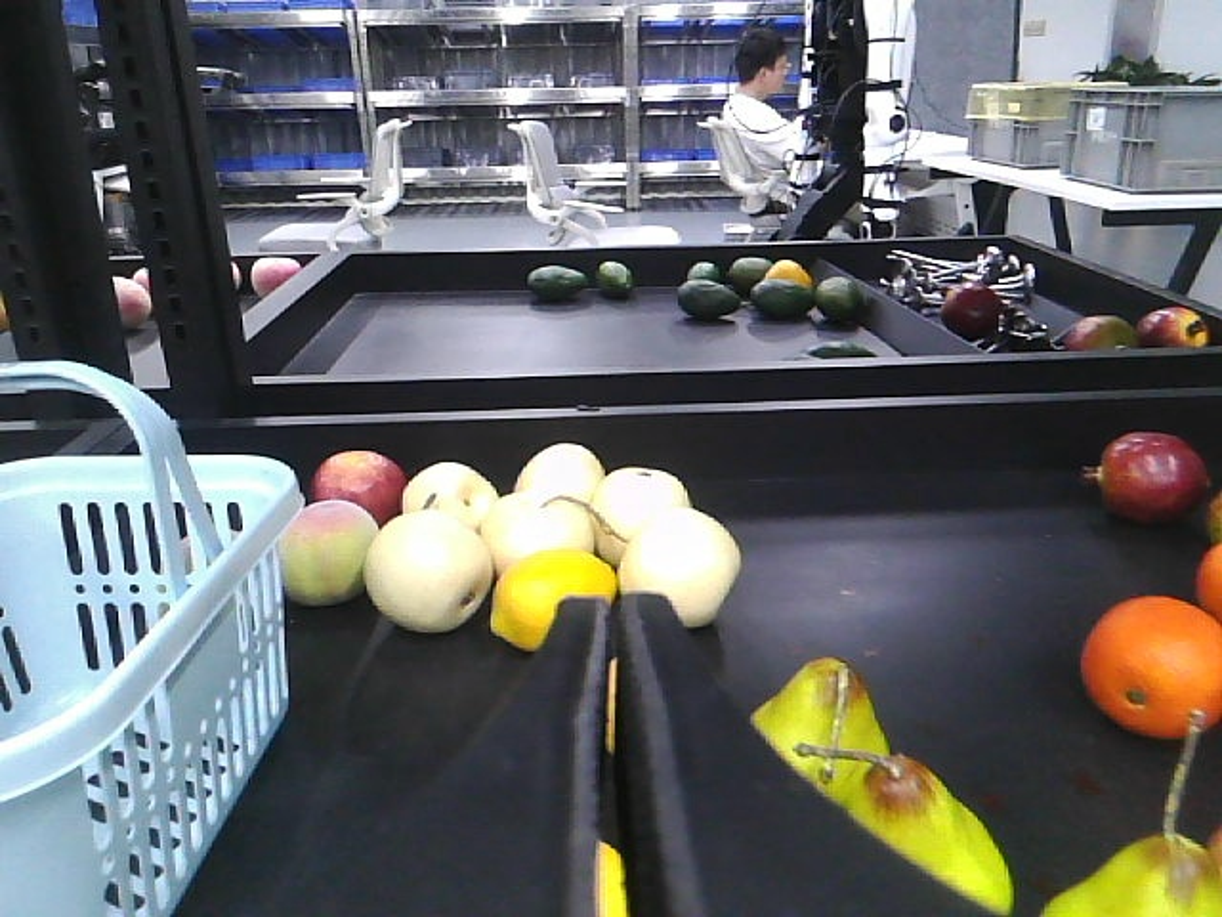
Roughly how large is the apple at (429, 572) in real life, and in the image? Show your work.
True size ≈ 8.3 cm
Endpoints: (376, 537), (478, 605)
Size in pixels = √((478 - 376)² + (605 - 537)²) = 123 px
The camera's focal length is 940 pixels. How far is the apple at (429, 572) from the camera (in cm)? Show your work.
Distance = focal length × true size / size in pixels = 940 × 8.3 / 123 = 63.4 cm
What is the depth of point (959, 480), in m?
0.870
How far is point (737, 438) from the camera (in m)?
0.869
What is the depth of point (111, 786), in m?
0.362
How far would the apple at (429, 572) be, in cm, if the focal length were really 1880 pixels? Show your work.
Distance = focal length × true size / size in pixels = 1880 × 8.3 / 123 = 126.9 cm
